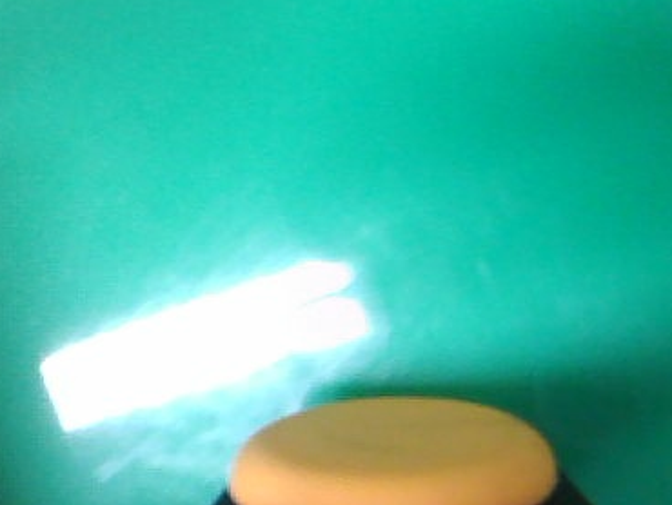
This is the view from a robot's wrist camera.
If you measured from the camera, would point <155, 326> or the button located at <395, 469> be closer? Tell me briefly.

That would be the button located at <395, 469>.

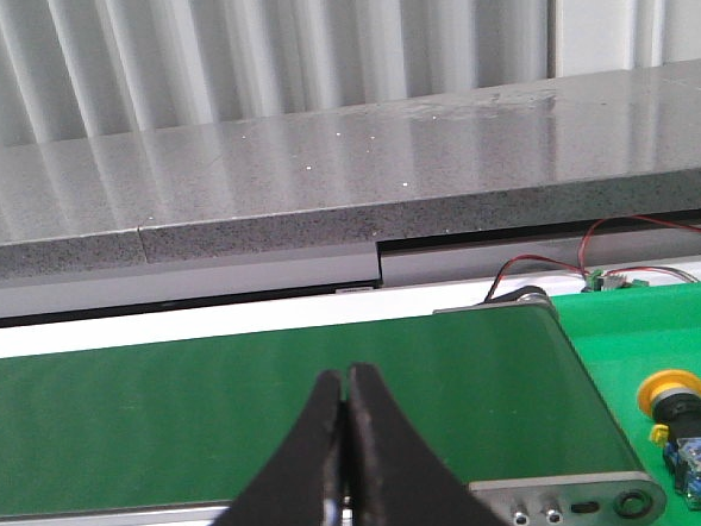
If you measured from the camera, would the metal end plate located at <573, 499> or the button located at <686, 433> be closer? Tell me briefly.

That would be the metal end plate.

